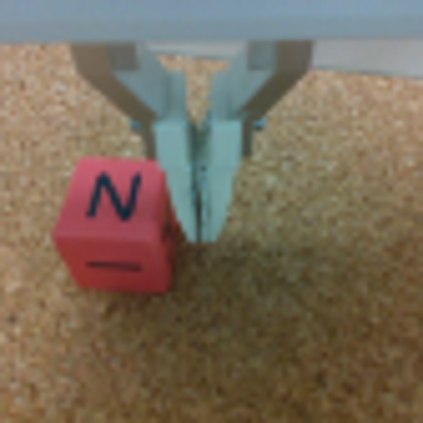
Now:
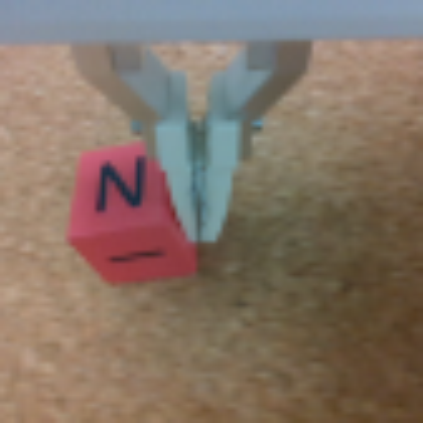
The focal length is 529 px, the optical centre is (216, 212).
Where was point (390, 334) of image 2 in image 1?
[137, 353]
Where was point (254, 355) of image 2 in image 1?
[13, 367]
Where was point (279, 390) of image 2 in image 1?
[27, 400]
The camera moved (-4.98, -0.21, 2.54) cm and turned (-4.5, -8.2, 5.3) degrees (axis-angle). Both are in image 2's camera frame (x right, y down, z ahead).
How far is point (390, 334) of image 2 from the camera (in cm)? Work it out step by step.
Match in image 1: (137, 353)
Lens distortion: small
With the camera's turn undone = (137, 353) rotated by (4.5, 8.2, -5.3) degrees = (225, 311)
Disparity in x = 225 − 390 = -165 px
Pixels from centre = 225 − 216 = 9 px
Depth = (focal length × move right − pixels from centre × move ahead) / disparity = (529 × (-4.98) − 9 × 2.54) / (-165) = (-2634.42 − 22.86) / (-165) = -2657.28 / (-165) = 16.1 cm
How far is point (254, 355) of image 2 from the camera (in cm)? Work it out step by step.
Match in image 1: (13, 367)
Lens distortion: small
With the camera's turn undone = (13, 367) rotated by (4.5, 8.2, -5.3) degrees = (111, 331)
Disparity in x = 111 − 254 = -143 px
Pixels from centre = 111 − 216 = -105 px
Depth = (focal length × move right − pixels from centre × move ahead) / disparity = (529 × (-4.98) − (-105) × 2.54) / (-143) = (-2634.42 − (-266.7)) / (-143) = -2367.72 / (-143) = 16.6 cm
